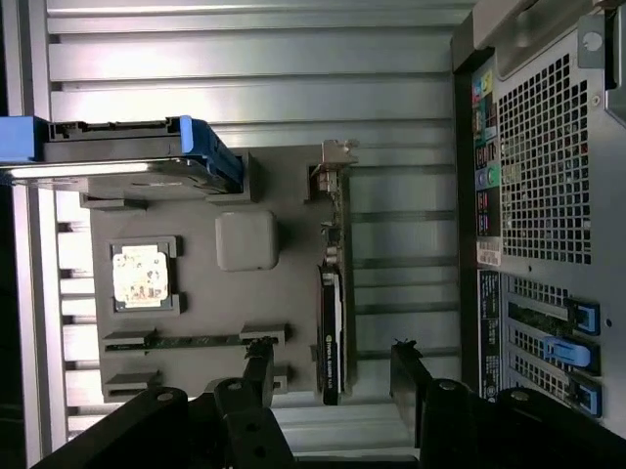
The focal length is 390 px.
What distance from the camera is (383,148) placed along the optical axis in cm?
33.2

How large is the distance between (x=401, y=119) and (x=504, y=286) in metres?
0.16

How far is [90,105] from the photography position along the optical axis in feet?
1.08

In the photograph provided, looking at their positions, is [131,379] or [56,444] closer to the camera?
[131,379]

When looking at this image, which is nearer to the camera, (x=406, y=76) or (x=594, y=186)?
(x=594, y=186)

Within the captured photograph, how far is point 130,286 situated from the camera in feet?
1.01

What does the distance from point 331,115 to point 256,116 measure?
2.50 inches

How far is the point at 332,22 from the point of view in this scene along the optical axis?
0.33 meters

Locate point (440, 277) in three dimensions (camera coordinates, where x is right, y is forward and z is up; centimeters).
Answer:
(11.2, 33.6, -3.3)

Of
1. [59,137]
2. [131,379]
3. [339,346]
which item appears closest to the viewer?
[59,137]

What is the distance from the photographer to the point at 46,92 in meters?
0.33

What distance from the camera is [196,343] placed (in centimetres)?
30.7

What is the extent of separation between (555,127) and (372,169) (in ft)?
0.48

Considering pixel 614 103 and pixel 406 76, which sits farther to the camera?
pixel 406 76

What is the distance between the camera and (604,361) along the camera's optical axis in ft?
0.60

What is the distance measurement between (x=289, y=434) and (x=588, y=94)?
0.33m

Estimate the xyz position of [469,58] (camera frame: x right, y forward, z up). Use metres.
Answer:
(0.118, 0.287, 0.136)

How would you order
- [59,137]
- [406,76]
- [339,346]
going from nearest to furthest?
[59,137] < [339,346] < [406,76]

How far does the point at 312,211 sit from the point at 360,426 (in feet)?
0.64

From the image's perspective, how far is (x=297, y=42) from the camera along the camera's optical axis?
0.33 metres

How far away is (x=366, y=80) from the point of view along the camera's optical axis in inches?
12.95

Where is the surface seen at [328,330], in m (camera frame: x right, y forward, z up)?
(0.011, 0.252, -0.060)

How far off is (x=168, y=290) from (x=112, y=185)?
0.12 metres
